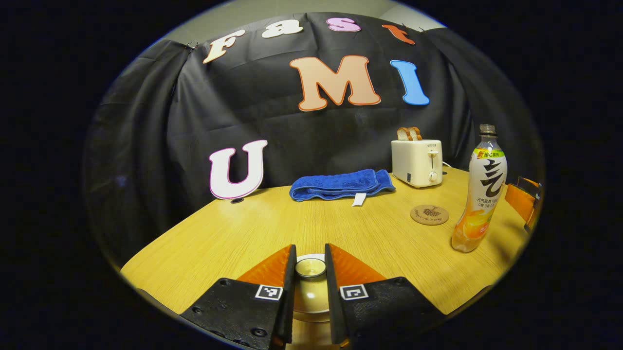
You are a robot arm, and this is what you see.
Can you tell how far the lid knob at column 310, row 268 is from the camera, in centimetres?
Answer: 10.4 cm.
Depth of point column 441, row 186 from the viewer, in centimetres?
Answer: 41.1 cm.
Distance of point column 240, row 201 from the lens, in centimetres?
Answer: 55.2 cm.
Measure how far point column 417, row 86 and the lid knob at column 310, row 268 are from each other. Measure in centimetres.
Answer: 90.6 cm.
Quick check: how far is point column 343, row 117 from point column 240, row 201, in centimetres?
Answer: 58.1 cm.
What is the direct line distance between point column 441, row 186 and point column 344, row 168, in centimetres?
Answer: 43.3 cm.
